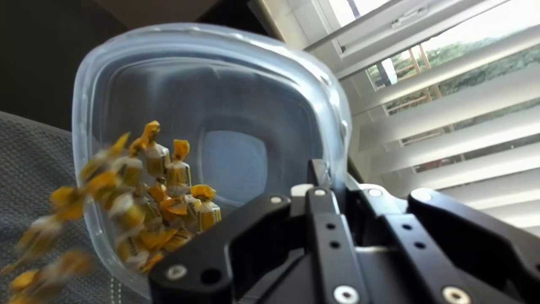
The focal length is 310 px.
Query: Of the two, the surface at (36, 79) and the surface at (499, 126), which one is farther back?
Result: The surface at (499, 126) is farther.
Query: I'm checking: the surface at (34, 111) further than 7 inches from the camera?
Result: Yes.
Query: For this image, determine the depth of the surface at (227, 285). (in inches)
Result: Somewhere near 3.4 inches.
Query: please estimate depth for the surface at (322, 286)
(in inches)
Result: 2.8 inches from the camera.
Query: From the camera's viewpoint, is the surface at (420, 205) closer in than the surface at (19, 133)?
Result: Yes.
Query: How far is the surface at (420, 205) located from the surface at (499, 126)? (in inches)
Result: Estimated: 21.0 inches.
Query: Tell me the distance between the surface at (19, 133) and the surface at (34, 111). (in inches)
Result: The distance is about 1.3 inches.
